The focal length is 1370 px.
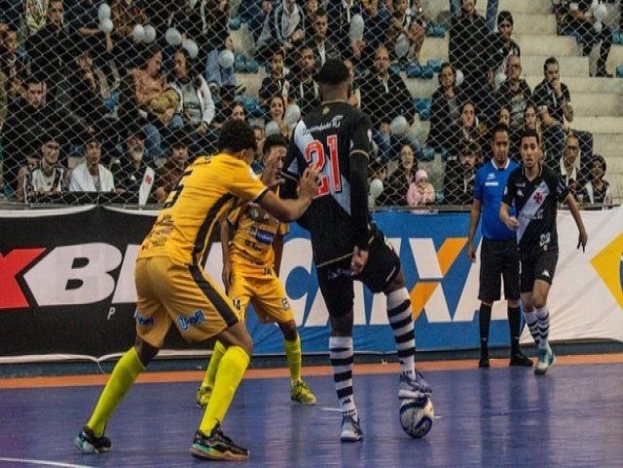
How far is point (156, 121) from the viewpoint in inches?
628

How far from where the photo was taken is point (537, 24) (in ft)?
70.3

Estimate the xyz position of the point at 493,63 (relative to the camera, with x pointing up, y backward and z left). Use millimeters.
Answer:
(2311, -18703, -2470)

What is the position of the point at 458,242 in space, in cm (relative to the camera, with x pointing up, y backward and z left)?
(-10, -1594, -171)

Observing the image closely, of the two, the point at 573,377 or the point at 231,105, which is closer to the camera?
the point at 573,377

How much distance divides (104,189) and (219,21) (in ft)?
10.2

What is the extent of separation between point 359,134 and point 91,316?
20.9 feet

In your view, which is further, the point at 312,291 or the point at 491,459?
the point at 312,291

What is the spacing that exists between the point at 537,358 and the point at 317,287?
2.53 meters

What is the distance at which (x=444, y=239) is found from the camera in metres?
15.8

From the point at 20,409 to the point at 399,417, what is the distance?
137 inches

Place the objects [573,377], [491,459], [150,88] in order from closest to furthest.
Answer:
1. [491,459]
2. [573,377]
3. [150,88]

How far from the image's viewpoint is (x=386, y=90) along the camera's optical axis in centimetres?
1772

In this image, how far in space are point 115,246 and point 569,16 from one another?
963cm

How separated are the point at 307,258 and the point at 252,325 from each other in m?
0.95

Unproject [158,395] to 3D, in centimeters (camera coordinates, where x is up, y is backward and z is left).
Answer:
(-148, -1263, 141)

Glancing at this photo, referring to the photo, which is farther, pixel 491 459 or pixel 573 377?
pixel 573 377

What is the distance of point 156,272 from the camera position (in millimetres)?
8680

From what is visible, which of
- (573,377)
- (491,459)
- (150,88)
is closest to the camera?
(491,459)

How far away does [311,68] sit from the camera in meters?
17.2

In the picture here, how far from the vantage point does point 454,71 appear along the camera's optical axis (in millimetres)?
18297

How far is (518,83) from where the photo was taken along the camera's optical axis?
739 inches

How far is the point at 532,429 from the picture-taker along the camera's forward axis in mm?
9625
